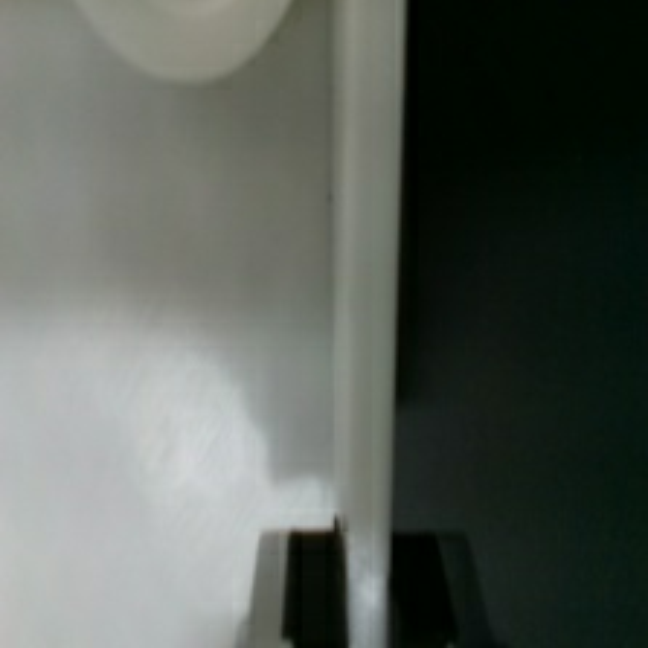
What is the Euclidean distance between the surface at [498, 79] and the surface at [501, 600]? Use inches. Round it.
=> That's roughly 3in.
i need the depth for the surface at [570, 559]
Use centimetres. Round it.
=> Around 11cm.
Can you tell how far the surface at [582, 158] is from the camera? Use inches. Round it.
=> About 4in.
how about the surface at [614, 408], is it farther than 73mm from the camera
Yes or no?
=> Yes
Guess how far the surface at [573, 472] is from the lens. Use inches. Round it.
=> The camera is 4in from the surface at [573, 472].
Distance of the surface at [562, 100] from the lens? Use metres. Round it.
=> 0.09m, roughly.
